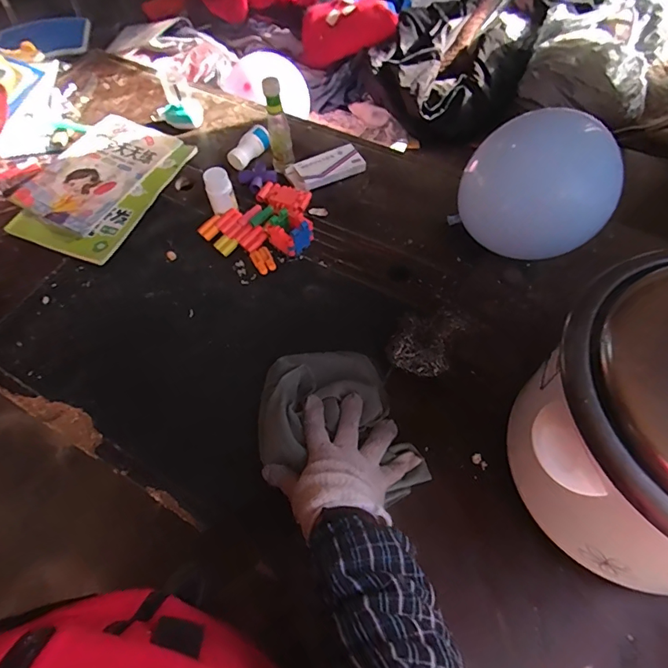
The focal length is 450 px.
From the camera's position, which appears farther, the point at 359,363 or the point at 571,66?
the point at 571,66

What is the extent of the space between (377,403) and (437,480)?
11.5 centimetres

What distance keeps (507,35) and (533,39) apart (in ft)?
0.19

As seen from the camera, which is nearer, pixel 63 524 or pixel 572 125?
pixel 572 125

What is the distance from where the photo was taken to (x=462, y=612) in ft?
1.53

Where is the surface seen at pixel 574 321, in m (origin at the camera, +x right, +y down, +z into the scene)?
(0.205, -0.011, 0.384)

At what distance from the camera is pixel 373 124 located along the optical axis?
1113mm

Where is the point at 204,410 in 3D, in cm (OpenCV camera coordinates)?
(-18.2, 10.8, 63.6)

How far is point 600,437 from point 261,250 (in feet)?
1.69

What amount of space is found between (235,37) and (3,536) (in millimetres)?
1481

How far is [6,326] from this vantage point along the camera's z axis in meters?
0.65

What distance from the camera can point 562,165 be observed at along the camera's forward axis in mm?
559

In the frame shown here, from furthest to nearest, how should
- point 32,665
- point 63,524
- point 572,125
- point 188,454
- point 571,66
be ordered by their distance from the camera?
1. point 63,524
2. point 571,66
3. point 188,454
4. point 572,125
5. point 32,665

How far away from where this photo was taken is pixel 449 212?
0.72 meters

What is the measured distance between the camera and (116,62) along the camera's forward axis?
3.109 feet

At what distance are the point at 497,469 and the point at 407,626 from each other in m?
0.28

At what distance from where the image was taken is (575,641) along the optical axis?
0.45 metres

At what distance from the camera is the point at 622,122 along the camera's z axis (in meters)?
0.99

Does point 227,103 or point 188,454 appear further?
point 227,103

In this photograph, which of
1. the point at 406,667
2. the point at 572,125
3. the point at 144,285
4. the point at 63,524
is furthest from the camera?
the point at 63,524

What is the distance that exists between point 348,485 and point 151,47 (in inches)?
49.81

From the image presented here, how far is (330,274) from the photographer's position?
0.69 meters

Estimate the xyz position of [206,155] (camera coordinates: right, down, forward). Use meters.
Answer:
(-0.231, -0.323, 0.817)
